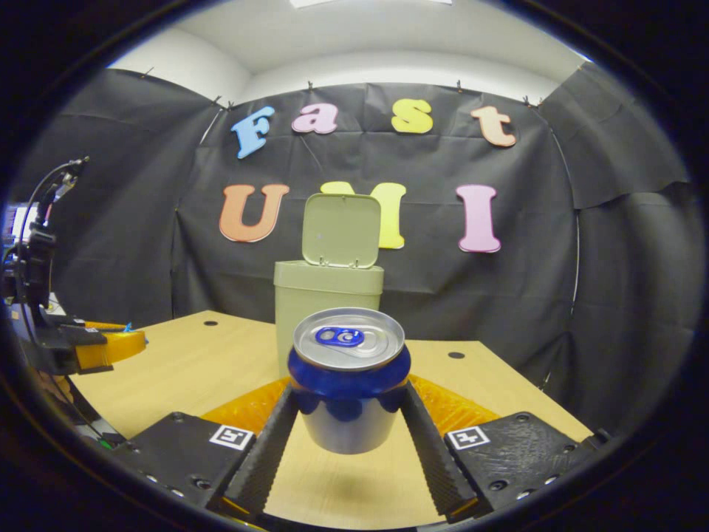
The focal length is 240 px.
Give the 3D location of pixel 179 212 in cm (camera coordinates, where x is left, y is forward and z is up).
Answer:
(86.0, 90.1, 31.0)

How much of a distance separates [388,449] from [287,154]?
3.933 feet

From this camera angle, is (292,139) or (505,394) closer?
(505,394)

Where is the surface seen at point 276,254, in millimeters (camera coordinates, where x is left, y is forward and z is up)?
(314, 917, 54)

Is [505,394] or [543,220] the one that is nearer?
[505,394]

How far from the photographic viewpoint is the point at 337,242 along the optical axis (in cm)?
58.1

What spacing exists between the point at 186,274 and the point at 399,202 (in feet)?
3.42

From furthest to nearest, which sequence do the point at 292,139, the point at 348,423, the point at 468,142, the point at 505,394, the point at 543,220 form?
1. the point at 292,139
2. the point at 468,142
3. the point at 543,220
4. the point at 505,394
5. the point at 348,423

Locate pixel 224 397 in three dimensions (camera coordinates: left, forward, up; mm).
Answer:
(259, 345, -292)

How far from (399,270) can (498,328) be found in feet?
1.58

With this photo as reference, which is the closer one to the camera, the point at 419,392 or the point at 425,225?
the point at 419,392

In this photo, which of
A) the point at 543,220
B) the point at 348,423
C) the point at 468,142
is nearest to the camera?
the point at 348,423

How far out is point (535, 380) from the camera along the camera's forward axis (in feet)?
2.32

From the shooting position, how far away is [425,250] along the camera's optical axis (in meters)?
0.85

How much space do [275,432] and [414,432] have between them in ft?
0.21

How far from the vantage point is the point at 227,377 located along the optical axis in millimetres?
423

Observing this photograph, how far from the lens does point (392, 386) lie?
0.10 meters

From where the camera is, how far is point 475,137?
2.636 feet

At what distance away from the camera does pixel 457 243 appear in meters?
0.81

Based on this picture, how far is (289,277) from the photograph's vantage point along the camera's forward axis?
1.319 ft

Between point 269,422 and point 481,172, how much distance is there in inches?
40.89

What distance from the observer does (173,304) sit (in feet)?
2.96

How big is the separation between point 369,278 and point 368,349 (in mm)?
295
